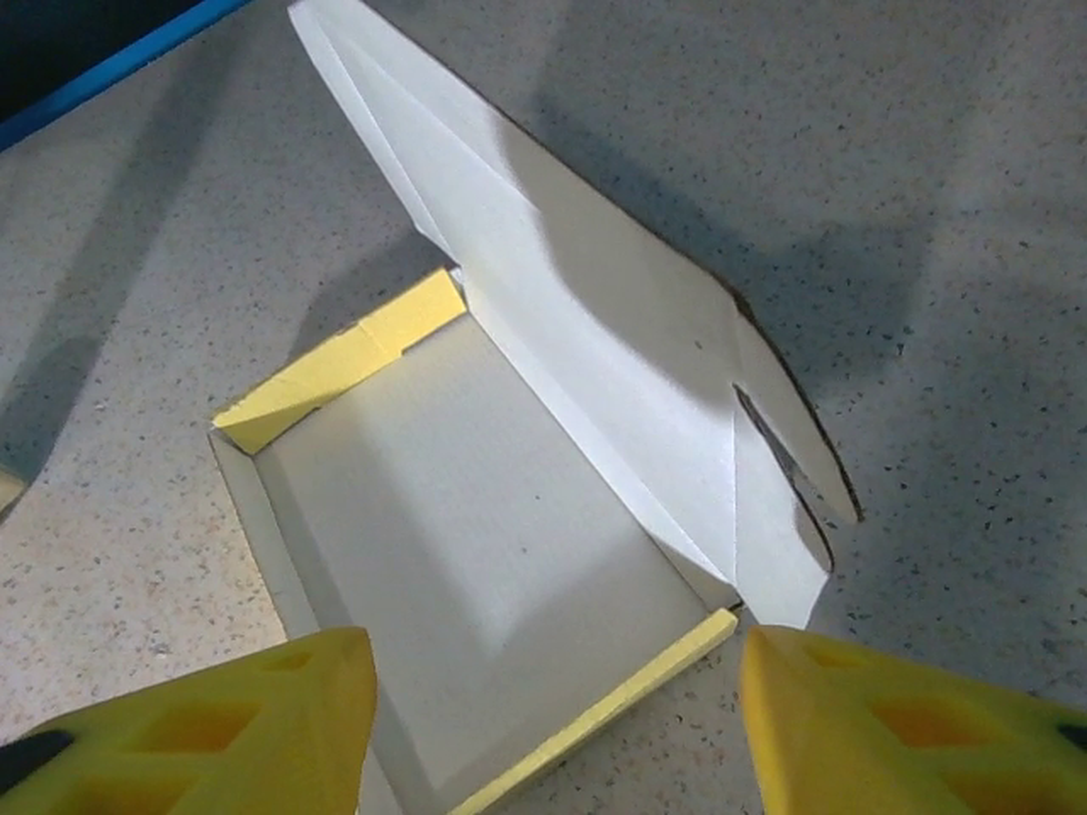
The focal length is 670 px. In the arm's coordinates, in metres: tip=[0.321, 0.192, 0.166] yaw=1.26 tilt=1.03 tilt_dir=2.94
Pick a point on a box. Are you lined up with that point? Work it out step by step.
Box: at (474, 561)
Where the gripper would land if lowered vertically: (639, 759)
Error right in the image ≈ -0.060 m
Error up in the image ≈ 0.073 m
Image right, in the arm's axes = (cos(yaw), sin(yaw)) = (cos(1.26), sin(1.26)) = (0.306, 0.952)
Image up, in the arm's axes = (-sin(yaw), cos(yaw)) = (-0.952, 0.306)
Move = error right × image right + error up × image up = -0.060 × (0.306, 0.952) + 0.073 × (-0.952, 0.306) = (-0.088, -0.035) m
Target = tip + move = (0.321, 0.192) + (-0.088, -0.035) = (0.233, 0.157) m
Length of the move = √((-0.088)² + (-0.035)²) = 0.095 m
Lined up (within 0.02 m)? 0.095 ≥ 0.02, so no
